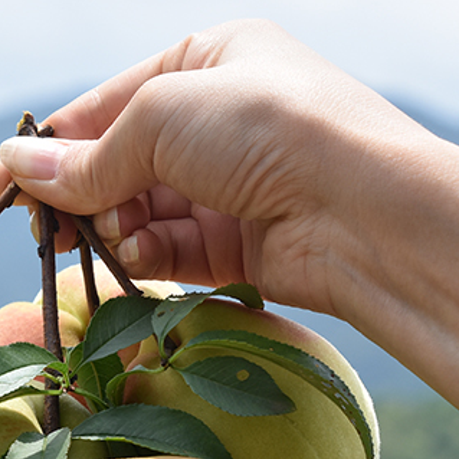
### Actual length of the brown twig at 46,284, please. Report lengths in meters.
0.090m

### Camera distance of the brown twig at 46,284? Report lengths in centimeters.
40.6cm

